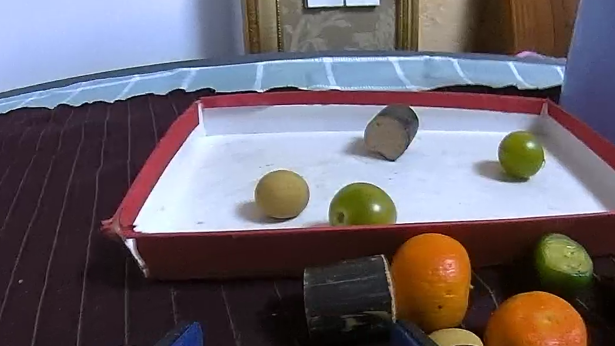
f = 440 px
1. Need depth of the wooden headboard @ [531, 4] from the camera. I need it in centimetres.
About 92.5 centimetres
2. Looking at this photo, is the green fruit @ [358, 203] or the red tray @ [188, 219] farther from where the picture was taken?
The red tray
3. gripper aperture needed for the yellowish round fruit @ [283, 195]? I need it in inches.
About 1.2 inches
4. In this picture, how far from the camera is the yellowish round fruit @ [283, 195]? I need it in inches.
About 9.7 inches
